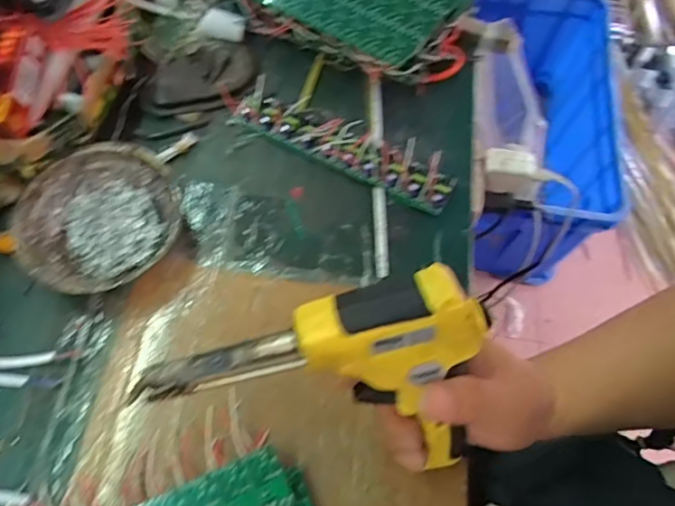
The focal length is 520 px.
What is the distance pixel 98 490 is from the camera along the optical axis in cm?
32.4

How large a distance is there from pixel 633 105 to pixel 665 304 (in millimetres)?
1338

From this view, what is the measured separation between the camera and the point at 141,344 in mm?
378

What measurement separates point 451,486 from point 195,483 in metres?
0.163

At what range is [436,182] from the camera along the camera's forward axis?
1.473 ft

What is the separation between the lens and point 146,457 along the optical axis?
13.27 inches

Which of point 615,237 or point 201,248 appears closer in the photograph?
point 201,248

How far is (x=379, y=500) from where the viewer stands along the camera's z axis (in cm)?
34.8

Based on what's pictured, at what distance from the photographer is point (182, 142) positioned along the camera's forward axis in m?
0.456

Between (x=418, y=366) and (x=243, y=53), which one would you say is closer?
(x=418, y=366)

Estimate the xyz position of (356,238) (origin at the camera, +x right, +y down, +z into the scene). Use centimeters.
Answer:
(1.4, -1.2, 43.5)

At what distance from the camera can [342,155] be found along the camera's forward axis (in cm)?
45.1

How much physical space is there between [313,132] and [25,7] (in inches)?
9.81

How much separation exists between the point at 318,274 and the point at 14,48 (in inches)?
11.47

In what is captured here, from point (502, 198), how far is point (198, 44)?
0.337 metres

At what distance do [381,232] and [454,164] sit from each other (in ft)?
0.297

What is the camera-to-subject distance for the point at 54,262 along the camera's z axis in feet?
1.271

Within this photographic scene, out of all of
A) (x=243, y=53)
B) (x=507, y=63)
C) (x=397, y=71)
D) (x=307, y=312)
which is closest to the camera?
(x=307, y=312)

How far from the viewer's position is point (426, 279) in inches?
10.23

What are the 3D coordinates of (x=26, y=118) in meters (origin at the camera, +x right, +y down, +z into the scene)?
(-0.238, -0.103, 0.376)

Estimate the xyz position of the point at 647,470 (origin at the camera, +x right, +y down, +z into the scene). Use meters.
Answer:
(0.204, 0.145, 0.377)

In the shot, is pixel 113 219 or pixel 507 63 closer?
pixel 113 219

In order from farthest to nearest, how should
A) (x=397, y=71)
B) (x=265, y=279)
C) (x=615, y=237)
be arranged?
1. (x=615, y=237)
2. (x=397, y=71)
3. (x=265, y=279)
